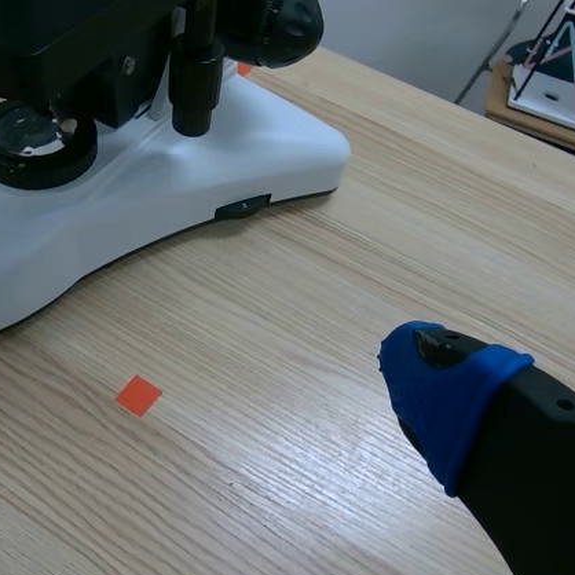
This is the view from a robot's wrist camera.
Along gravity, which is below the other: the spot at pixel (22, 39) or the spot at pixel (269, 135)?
The spot at pixel (269, 135) is lower.
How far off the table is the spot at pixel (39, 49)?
Its height is 182 mm.
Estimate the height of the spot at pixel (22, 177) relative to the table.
Its height is 80 mm.
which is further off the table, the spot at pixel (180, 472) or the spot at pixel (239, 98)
The spot at pixel (239, 98) is higher.
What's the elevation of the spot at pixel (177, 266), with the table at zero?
Its height is 0 mm.
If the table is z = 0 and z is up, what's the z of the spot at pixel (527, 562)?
It's 203 mm up.
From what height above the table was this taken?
The camera is at 284 mm.
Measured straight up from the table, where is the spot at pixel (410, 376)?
Its height is 195 mm.
